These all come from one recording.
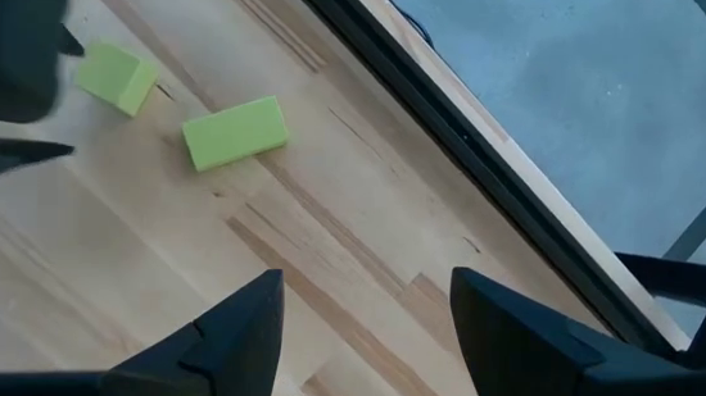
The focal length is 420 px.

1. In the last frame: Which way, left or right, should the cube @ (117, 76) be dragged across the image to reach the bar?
Right.
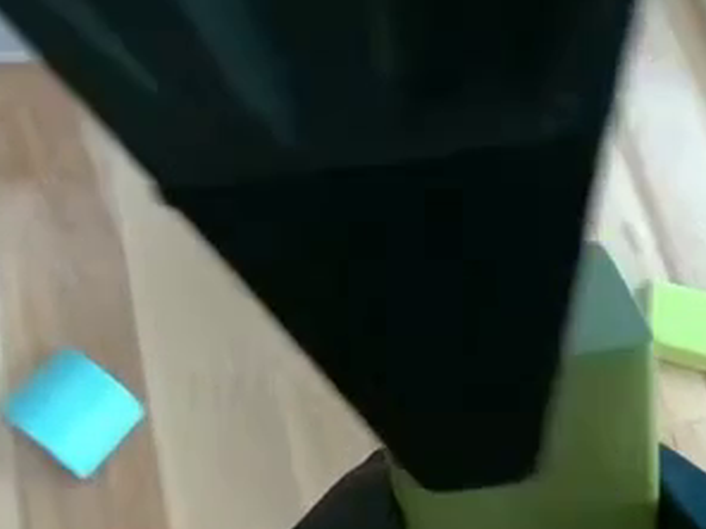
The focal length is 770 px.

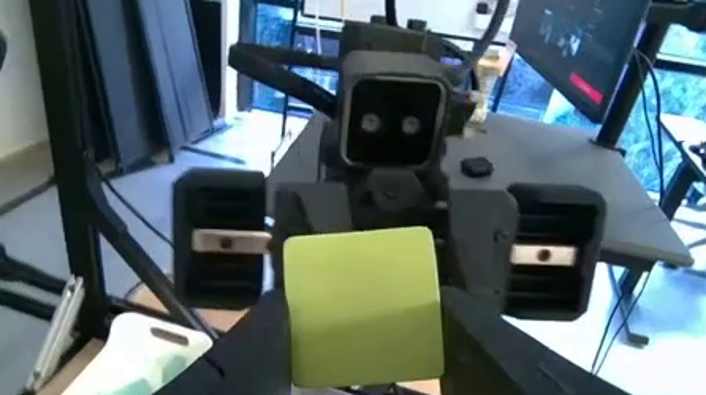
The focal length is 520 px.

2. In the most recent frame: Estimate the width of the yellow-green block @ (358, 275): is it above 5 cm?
No.
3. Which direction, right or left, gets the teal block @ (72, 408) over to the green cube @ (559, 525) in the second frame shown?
Right.
